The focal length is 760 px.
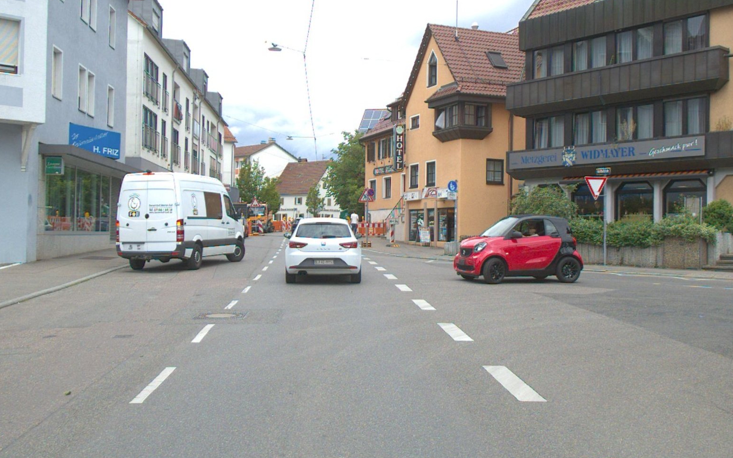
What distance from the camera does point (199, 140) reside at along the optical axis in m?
61.2

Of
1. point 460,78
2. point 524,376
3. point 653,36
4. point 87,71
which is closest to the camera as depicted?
point 524,376

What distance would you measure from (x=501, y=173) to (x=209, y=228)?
2218cm

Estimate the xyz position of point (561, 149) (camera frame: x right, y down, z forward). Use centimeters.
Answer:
(798, -310, 3145)

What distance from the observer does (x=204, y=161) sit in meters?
64.8

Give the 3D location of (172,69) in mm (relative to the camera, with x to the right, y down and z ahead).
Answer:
(-12767, -10017, 49959)

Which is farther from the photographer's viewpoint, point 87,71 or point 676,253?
point 87,71

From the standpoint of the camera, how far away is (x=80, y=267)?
21469 mm

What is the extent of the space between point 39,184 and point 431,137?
24.3 m

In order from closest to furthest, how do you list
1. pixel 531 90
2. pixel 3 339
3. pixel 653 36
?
pixel 3 339 → pixel 653 36 → pixel 531 90

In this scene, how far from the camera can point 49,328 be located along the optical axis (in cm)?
1088

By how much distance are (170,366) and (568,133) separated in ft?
87.9

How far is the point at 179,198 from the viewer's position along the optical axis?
20534 millimetres

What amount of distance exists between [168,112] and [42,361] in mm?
41837

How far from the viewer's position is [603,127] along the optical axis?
31144 millimetres

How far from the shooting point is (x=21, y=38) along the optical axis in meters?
20.8

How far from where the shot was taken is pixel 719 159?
26673 mm

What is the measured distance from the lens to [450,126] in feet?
133

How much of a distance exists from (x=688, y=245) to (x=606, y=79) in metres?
8.52

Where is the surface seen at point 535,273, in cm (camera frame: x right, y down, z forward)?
(392, 99, 1781)

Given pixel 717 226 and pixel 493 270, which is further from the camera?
pixel 717 226

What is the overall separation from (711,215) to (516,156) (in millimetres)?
10042

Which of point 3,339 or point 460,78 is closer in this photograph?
point 3,339
